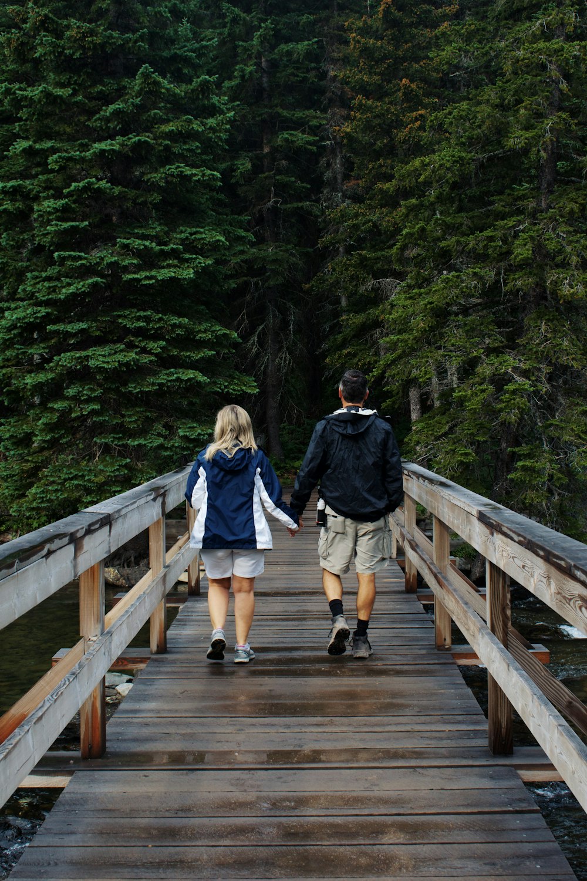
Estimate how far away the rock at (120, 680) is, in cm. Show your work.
Edge pixels: (104, 679), (133, 679)
Actual size: about 34.3 cm
Apparent size = 133 - 104 = 29 px
Focal length: about 760 px
Distance from the camera = focal length * actual size / apparent size = 760 * 34.3 / 29 = 898.9 cm
